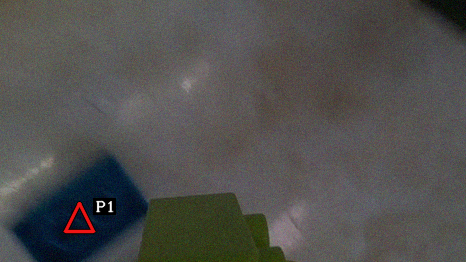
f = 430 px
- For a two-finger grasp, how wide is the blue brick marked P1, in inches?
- 1.2 inches
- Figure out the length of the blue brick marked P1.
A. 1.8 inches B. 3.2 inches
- A.
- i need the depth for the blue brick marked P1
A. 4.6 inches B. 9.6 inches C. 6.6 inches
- C.
